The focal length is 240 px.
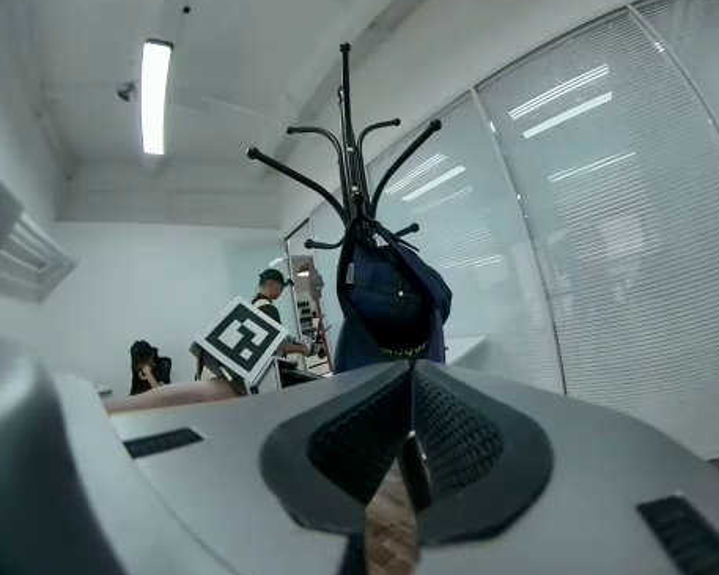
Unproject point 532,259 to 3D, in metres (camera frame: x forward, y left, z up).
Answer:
(0.965, -0.843, 0.119)

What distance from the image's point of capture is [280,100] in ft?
6.76

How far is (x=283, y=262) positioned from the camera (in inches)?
133.89

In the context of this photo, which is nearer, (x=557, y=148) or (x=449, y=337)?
(x=557, y=148)

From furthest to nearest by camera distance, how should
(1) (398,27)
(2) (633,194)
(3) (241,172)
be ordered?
(3) (241,172)
(1) (398,27)
(2) (633,194)

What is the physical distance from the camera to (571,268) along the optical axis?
0.82 m

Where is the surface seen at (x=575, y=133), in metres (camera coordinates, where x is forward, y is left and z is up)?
(0.667, -0.978, 0.704)

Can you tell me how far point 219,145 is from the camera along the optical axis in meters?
2.56

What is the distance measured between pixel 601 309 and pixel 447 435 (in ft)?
4.04

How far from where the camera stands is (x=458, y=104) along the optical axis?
111.1 cm

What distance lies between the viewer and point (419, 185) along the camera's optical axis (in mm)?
1440

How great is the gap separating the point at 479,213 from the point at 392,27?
1.97m

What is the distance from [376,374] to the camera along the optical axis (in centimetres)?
10.0

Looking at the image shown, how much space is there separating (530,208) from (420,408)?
1.23 metres

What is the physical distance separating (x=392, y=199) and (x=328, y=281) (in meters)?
1.19

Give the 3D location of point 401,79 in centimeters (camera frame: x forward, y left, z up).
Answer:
(142.0, -25.4, 161.0)

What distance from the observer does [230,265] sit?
3.02m

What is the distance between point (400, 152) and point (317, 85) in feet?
4.37

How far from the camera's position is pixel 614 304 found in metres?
0.69

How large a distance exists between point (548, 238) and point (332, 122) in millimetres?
2328

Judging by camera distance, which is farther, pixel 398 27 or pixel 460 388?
pixel 398 27

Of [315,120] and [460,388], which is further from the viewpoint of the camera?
[315,120]

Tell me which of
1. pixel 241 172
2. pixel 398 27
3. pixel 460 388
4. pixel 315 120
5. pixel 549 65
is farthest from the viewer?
pixel 241 172
